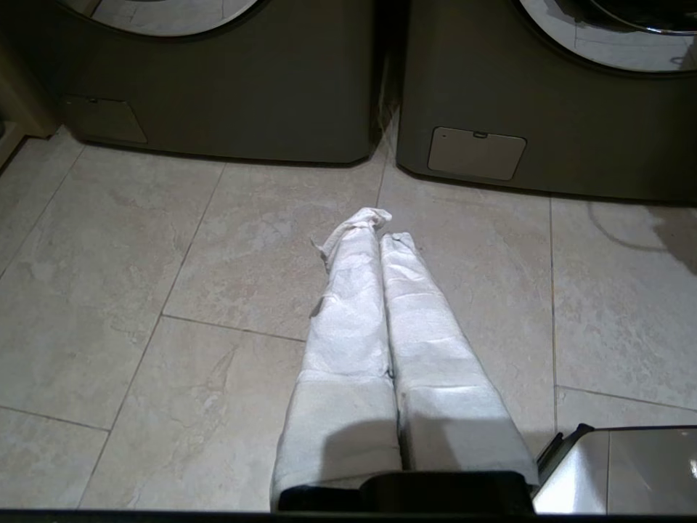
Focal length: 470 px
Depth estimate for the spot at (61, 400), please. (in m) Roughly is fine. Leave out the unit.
0.78

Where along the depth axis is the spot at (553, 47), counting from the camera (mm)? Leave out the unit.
697

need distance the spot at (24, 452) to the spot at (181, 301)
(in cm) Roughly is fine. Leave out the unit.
35

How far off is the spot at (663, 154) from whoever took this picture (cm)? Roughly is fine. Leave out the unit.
84

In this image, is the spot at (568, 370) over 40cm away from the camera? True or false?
True.

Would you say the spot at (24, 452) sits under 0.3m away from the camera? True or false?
False.

